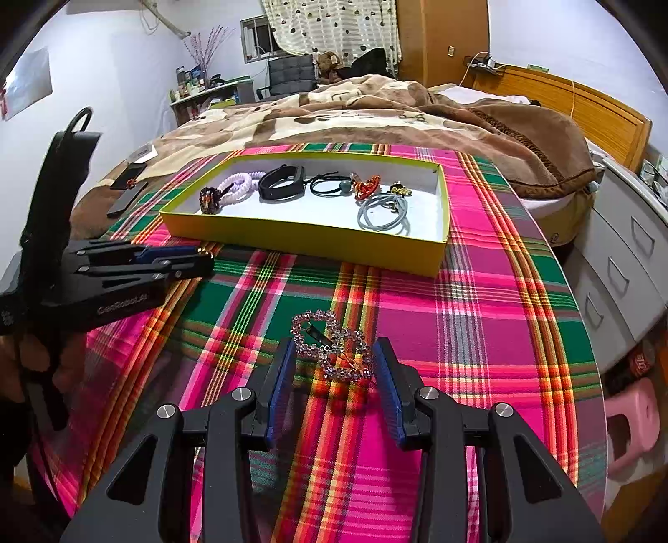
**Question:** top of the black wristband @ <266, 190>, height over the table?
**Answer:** Its top is 1.8 cm up.

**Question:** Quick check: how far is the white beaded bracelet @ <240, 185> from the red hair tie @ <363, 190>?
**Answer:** That's roughly 16.0 cm.

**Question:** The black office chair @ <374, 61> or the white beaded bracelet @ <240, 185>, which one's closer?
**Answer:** The white beaded bracelet is in front.

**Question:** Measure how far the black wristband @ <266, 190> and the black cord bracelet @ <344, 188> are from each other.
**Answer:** Close to 8.4 cm.

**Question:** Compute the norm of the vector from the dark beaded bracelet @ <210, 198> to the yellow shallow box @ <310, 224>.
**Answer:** Just about 14.9 cm.

